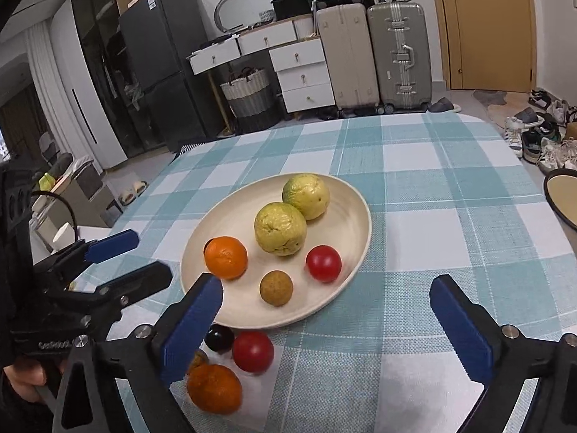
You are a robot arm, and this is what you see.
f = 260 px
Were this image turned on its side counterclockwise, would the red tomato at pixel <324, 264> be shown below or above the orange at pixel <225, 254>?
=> above
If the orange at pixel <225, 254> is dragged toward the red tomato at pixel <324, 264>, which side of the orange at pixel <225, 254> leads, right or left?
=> right
